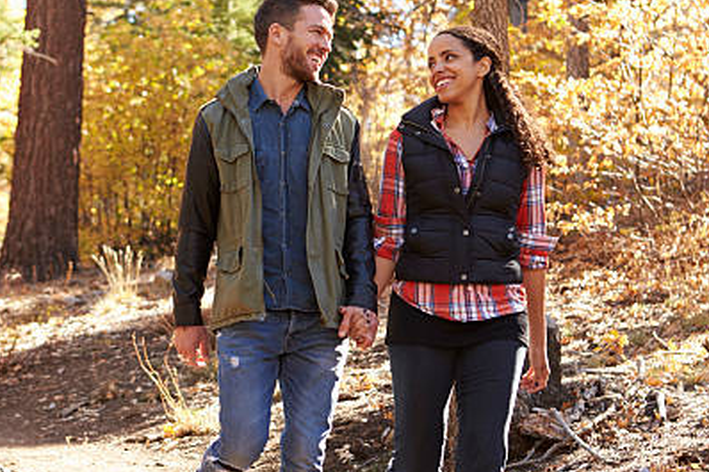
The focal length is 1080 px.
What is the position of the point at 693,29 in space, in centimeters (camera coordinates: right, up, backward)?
(265, 162, -854)

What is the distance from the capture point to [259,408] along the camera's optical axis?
11.3 feet

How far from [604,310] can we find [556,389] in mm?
2623

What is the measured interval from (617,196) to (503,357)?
262 inches

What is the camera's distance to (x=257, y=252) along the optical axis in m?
3.42

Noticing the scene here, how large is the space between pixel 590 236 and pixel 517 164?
656 cm

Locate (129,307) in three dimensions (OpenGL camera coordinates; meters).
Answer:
(-2.18, -0.69, -10.39)

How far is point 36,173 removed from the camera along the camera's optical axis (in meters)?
12.7

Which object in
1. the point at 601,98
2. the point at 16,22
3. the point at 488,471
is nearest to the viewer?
the point at 488,471

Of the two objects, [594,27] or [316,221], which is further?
[594,27]

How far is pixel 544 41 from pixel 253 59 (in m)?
5.61

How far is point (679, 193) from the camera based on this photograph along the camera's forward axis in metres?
9.40

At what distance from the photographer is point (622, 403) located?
549cm

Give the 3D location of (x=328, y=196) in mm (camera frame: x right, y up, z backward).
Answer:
(-84, 127, -3489)

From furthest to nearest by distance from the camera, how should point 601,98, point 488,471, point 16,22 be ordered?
point 16,22 > point 601,98 > point 488,471

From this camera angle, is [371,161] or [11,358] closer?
[11,358]

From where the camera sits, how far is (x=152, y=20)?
2023 cm

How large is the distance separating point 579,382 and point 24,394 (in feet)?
14.6

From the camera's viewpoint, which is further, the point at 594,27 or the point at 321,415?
the point at 594,27

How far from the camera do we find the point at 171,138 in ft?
47.8

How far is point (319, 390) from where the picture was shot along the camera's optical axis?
3462mm

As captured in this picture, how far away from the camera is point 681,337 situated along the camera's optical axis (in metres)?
6.95

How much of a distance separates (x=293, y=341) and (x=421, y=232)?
1.79 ft
